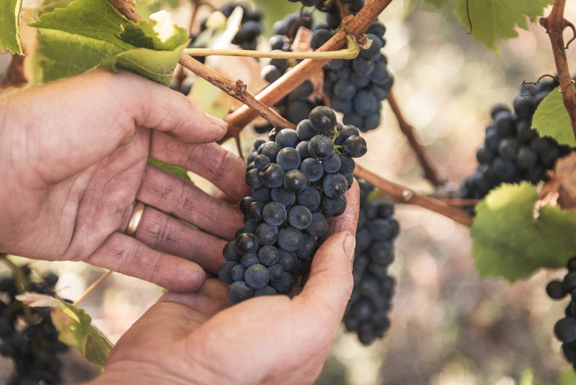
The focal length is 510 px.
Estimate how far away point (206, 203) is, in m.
0.332
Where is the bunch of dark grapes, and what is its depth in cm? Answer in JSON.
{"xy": [289, 203], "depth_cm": 27.0}
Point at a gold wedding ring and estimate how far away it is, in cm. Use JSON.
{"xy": [134, 219], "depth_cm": 33.2}
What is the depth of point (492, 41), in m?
0.321
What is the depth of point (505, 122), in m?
0.359
